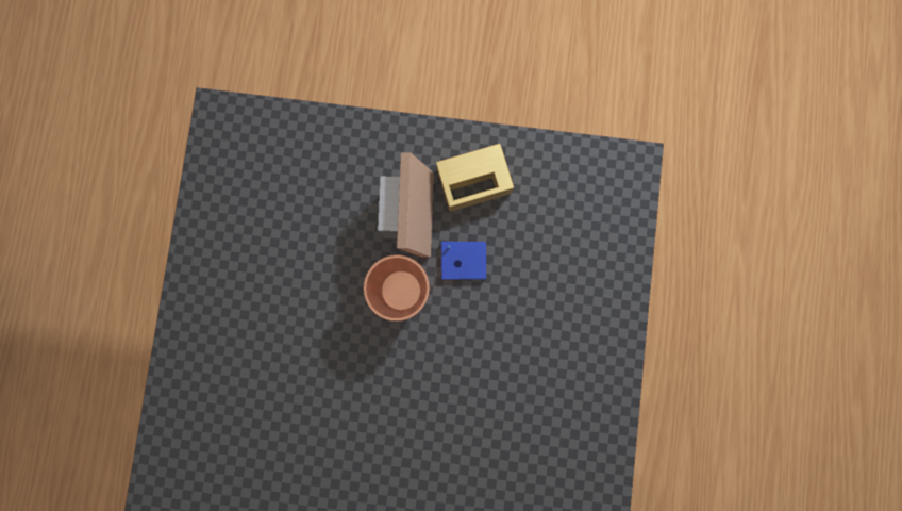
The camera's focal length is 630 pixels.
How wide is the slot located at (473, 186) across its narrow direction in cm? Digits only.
2.5
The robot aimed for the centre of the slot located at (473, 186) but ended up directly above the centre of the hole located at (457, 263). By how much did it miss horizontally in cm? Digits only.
11.7
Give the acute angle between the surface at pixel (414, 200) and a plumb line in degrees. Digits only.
15
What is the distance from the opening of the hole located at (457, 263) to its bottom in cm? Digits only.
1.0
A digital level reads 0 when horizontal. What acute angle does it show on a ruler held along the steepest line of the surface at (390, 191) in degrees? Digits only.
0
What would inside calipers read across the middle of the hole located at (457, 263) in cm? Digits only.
1.2
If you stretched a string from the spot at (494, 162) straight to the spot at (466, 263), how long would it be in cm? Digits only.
15.9
